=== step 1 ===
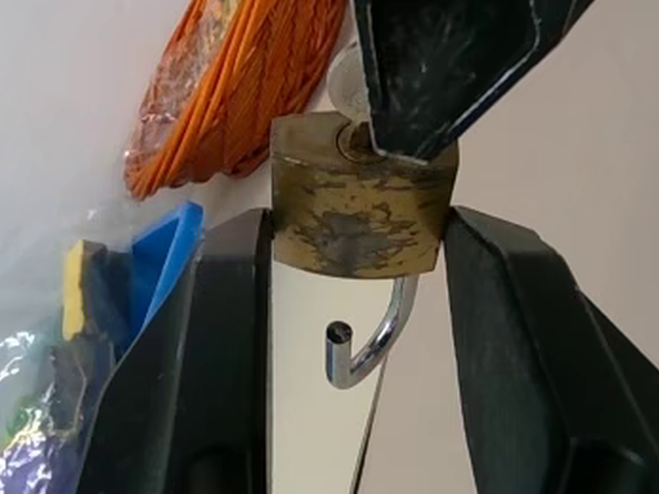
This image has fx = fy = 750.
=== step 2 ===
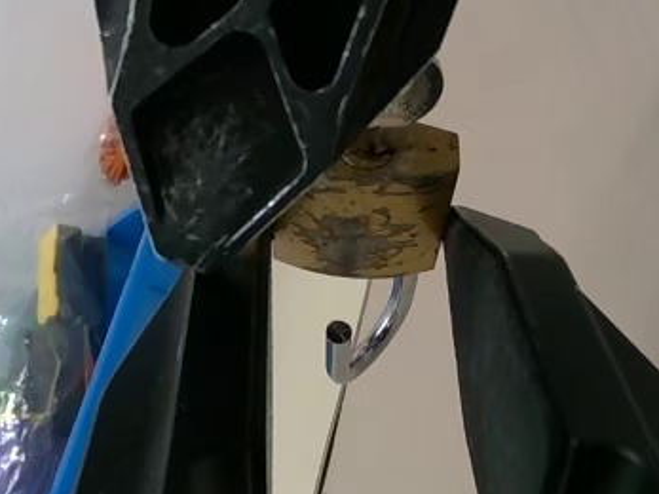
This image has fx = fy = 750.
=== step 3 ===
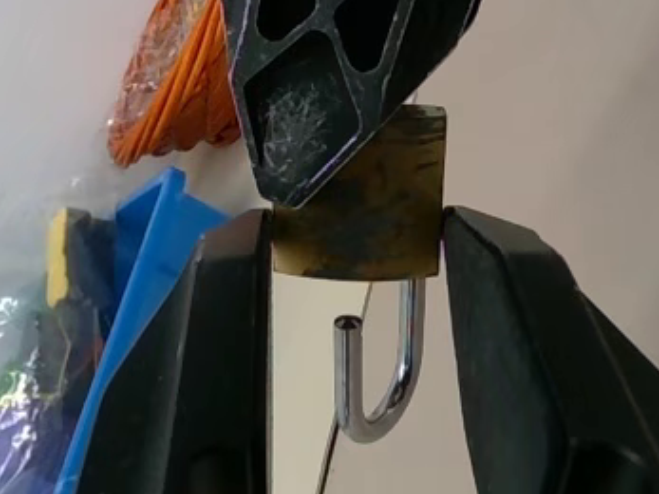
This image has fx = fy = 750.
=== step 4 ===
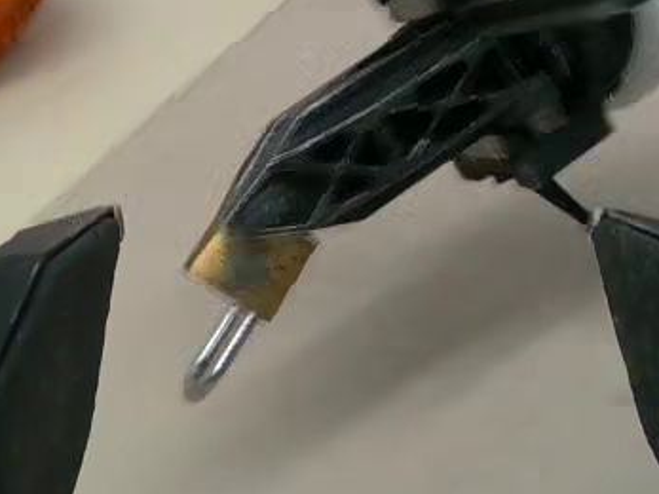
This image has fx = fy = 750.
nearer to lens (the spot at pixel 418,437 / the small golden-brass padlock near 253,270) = small golden-brass padlock near 253,270
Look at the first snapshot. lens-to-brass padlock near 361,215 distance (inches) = 3.8
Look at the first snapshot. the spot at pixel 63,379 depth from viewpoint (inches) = 17.9
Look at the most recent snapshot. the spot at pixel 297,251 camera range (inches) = 6.7
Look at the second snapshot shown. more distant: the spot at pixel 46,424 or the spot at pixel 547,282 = spot at pixel 46,424
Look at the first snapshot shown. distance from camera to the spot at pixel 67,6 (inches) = 25.4
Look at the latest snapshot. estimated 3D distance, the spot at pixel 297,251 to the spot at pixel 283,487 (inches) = 4.0
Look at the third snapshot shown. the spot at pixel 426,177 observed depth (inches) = 3.8
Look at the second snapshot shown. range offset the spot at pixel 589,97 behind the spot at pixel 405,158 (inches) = 5.3
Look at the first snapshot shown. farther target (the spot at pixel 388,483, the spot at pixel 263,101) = spot at pixel 263,101
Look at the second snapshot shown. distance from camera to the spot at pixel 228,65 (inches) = 2.4
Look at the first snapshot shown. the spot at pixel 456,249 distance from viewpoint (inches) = 3.9
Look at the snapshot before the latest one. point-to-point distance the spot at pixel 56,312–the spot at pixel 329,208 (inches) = 16.4
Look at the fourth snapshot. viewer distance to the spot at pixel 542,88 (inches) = 7.2
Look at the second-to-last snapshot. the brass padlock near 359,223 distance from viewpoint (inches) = 3.8
